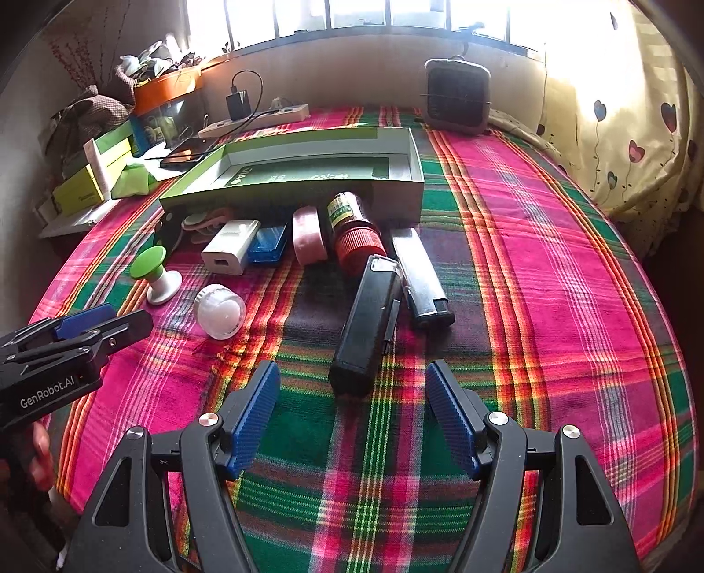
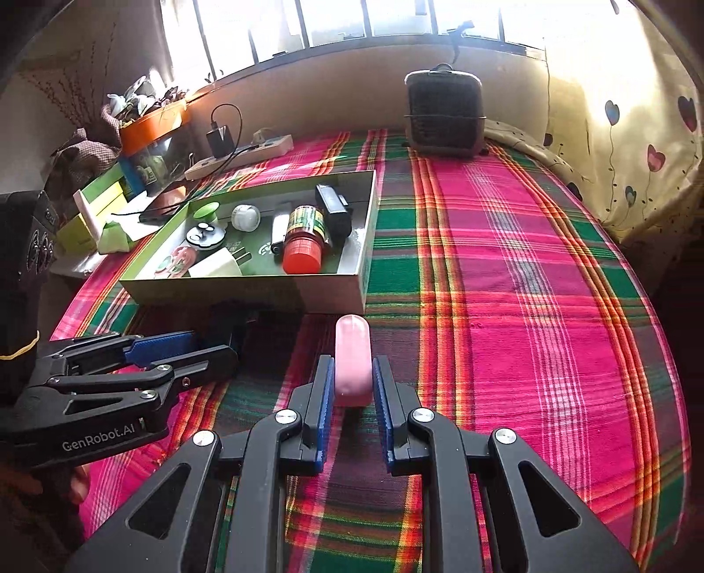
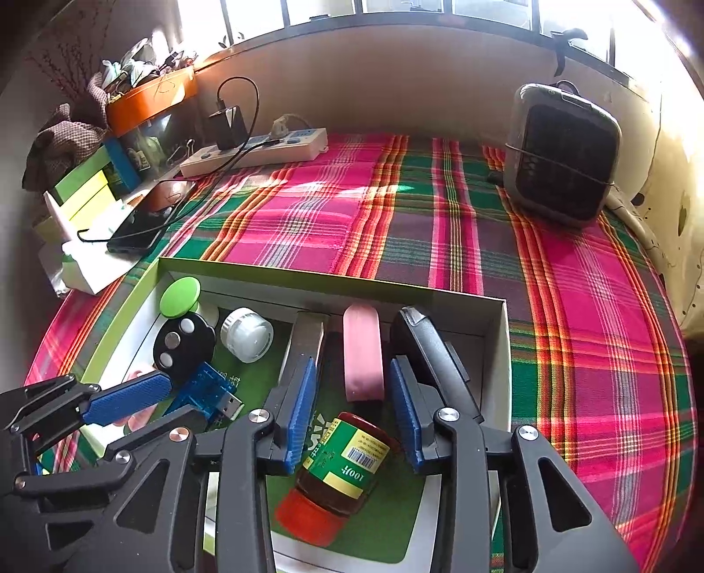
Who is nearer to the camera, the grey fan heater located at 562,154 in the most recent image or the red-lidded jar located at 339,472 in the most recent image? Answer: red-lidded jar
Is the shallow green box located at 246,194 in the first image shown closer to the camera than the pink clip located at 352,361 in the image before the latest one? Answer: no
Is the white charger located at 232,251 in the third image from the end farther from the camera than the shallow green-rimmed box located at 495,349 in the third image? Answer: yes
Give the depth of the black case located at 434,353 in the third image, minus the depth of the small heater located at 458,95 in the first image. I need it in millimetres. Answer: -208
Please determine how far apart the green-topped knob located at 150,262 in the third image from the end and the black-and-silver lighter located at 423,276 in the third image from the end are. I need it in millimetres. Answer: 182
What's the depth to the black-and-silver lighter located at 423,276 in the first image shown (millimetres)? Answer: 152
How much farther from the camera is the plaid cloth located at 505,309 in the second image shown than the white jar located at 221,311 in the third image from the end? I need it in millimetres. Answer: 25
